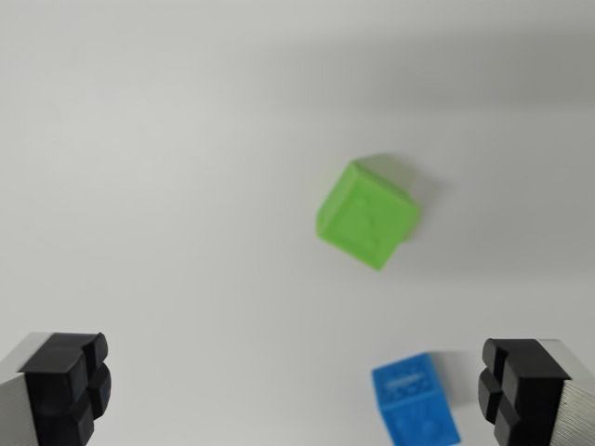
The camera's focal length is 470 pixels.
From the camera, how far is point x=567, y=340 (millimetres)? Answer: It's about 410 mm away.
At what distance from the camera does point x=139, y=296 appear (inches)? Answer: 16.2 in from the camera.
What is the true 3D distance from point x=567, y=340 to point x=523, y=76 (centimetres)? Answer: Around 22.8 cm, point to point.
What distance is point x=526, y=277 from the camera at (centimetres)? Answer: About 39.5 cm.
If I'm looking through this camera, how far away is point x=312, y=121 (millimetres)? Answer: About 364 mm.
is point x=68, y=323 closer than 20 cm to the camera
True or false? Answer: False.
